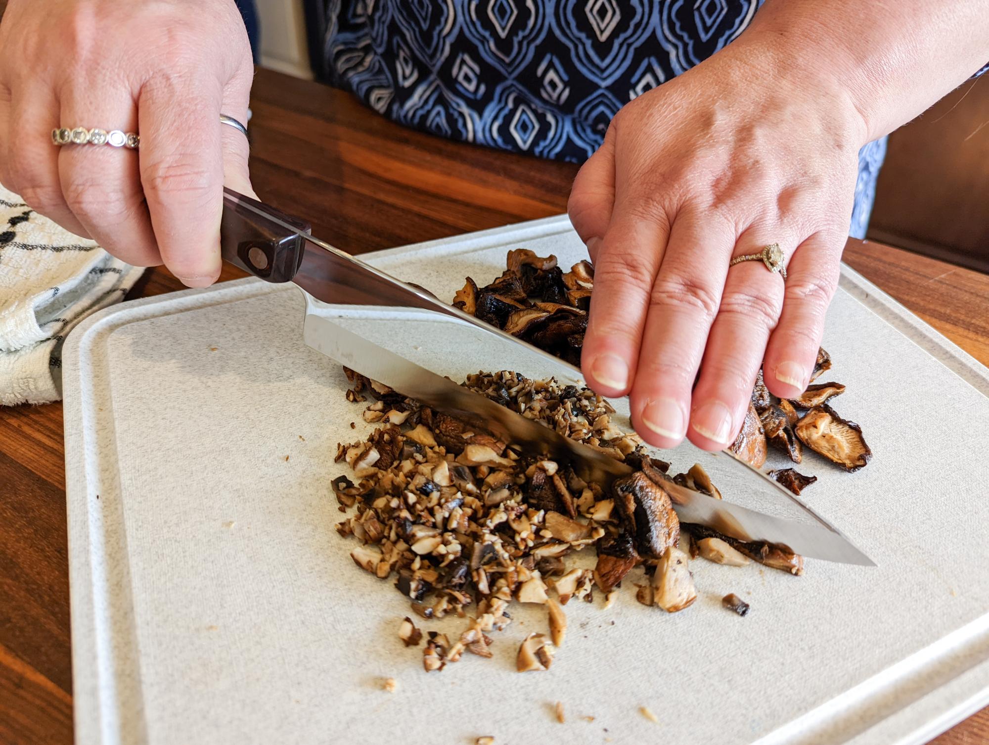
Q: How far back from the lens is the whole mushroom slice at 753,549 in inches? Tell me briefly.
A: Around 14.4 inches.
Q: In this picture, how far from the camera is the chopped mushroom at 833,437 in inches? Tell me briefly.
A: Roughly 15.9 inches from the viewpoint.
Q: Camera distance of the mushroom cap slice at 649,512 in inches? Tell me briefly.
A: Its depth is about 14.1 inches.
Q: Under 30 inches from the camera, the chef's knife? True or false?
A: true
